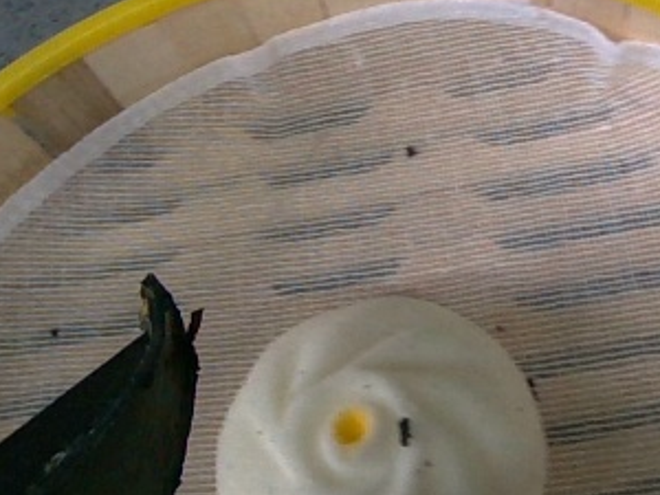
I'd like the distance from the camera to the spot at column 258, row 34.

It's roughly 0.196 meters from the lens.

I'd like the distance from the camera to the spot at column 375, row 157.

It's roughly 0.201 meters from the lens.

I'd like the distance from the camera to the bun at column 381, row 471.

It's roughly 0.137 meters from the lens.

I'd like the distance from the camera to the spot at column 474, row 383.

It's roughly 0.146 meters from the lens.

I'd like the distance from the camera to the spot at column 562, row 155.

It's roughly 0.190 meters from the lens.

